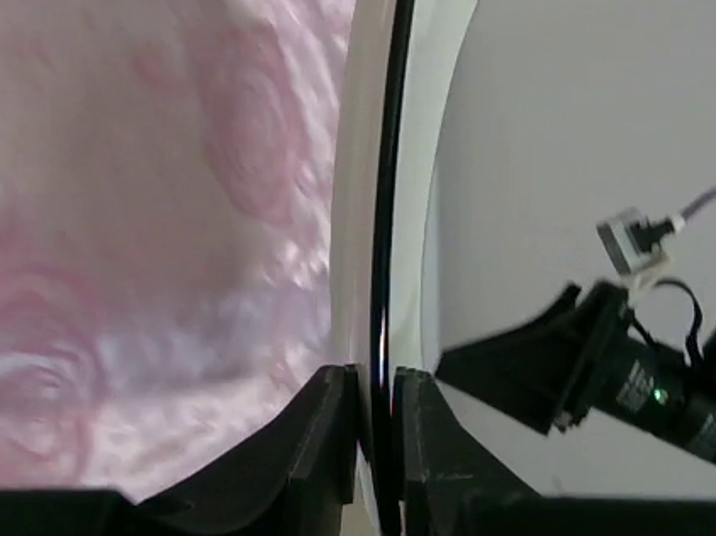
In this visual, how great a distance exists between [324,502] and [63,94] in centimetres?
25.4

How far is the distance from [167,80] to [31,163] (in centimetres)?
10.2

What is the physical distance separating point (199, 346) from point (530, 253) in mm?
593

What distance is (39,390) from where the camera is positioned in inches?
10.93

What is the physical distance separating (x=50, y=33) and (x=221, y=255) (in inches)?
5.78

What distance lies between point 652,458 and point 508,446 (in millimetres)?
186

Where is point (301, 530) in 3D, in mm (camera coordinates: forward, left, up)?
(81, 7, -32)

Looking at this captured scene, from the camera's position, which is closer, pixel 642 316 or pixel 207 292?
pixel 207 292

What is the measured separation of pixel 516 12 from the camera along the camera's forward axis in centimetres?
86.9

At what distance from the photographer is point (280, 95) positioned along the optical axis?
18.45 inches

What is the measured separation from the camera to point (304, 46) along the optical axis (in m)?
0.498

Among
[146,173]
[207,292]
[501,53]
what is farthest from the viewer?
[501,53]

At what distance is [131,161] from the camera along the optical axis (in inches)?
13.11

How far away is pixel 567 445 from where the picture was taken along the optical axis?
0.858 m

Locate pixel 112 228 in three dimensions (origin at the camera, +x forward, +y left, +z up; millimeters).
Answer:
(320, 114, 18)

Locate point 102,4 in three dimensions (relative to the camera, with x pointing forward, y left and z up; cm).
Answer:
(31.8, 11.6, 12.0)

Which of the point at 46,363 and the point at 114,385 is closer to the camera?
the point at 46,363

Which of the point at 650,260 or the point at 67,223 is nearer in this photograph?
the point at 67,223

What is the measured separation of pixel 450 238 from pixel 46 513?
0.879 meters

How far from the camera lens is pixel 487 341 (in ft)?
1.389

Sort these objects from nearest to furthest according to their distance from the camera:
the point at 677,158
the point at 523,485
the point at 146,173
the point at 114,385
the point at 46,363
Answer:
the point at 523,485 < the point at 46,363 < the point at 114,385 < the point at 146,173 < the point at 677,158

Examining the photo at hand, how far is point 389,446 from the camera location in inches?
5.09

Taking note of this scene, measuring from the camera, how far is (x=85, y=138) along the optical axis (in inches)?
12.15
